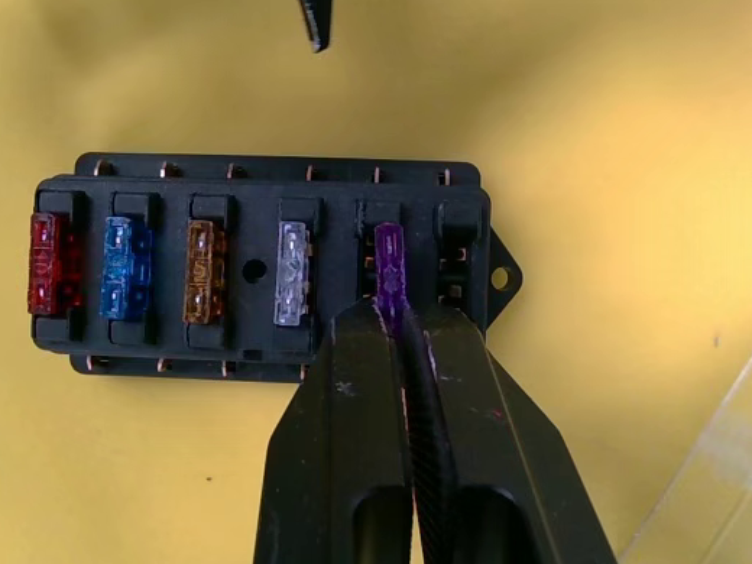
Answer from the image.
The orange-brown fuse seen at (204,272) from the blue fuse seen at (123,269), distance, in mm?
It comes to 17 millimetres.
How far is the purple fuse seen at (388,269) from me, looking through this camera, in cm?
About 10.6 centimetres.
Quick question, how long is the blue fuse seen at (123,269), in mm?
22 millimetres.
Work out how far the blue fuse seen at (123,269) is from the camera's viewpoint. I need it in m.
That's 0.118 metres.
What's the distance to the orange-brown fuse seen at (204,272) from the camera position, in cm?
Estimated at 11.8 centimetres.
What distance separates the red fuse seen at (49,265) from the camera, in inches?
Depth: 4.7 inches.
